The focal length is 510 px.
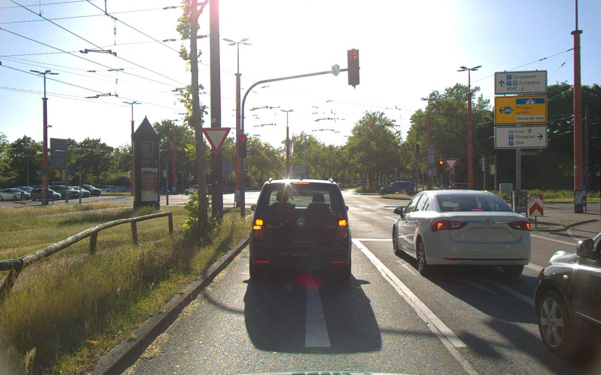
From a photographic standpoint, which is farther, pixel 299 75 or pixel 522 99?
pixel 522 99

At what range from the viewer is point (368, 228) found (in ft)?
61.2

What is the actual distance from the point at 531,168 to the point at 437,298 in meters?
71.3

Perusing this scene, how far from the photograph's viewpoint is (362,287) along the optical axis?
7830 mm

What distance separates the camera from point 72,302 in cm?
521

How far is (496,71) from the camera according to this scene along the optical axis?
22.5 metres

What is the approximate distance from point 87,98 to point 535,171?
209 feet

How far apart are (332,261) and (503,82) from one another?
17.6 metres

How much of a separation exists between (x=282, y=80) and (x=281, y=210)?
8.90 m

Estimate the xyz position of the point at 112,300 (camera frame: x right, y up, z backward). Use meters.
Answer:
(-2.29, -1.31, -6.00)

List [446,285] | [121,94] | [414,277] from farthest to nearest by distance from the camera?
[121,94]
[414,277]
[446,285]

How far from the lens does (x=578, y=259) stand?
4572 millimetres

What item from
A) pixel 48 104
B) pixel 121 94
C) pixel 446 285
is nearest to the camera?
pixel 446 285

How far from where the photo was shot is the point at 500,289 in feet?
25.1

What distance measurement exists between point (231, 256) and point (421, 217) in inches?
150

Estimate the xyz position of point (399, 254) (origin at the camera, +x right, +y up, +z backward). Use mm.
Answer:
(2150, -1540, -11574)

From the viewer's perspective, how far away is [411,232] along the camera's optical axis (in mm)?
10134

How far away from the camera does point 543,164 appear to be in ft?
217

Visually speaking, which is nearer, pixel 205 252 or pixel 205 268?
pixel 205 268

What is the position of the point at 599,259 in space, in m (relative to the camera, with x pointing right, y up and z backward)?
(2.48, -0.61, -4.26)

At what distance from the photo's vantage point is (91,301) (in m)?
5.45

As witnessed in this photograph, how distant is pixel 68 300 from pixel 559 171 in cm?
7022

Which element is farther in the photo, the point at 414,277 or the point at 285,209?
the point at 285,209
